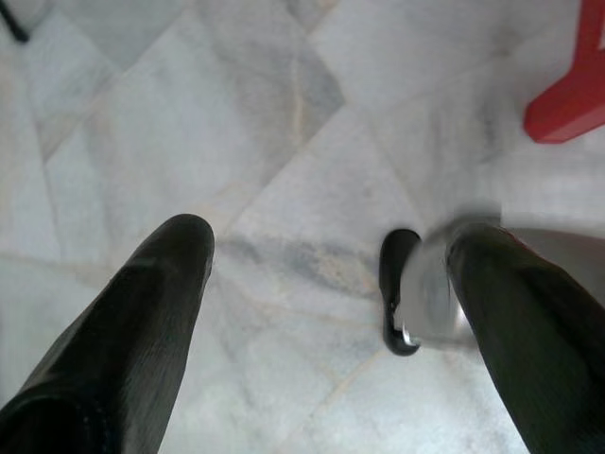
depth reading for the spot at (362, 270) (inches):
24.5
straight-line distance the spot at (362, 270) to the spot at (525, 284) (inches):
21.9
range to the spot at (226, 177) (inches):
25.6
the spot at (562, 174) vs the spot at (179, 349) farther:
spot at (562, 174)
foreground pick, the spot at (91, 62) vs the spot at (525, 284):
spot at (525, 284)
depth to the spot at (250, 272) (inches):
25.3
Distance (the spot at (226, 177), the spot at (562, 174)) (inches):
21.2
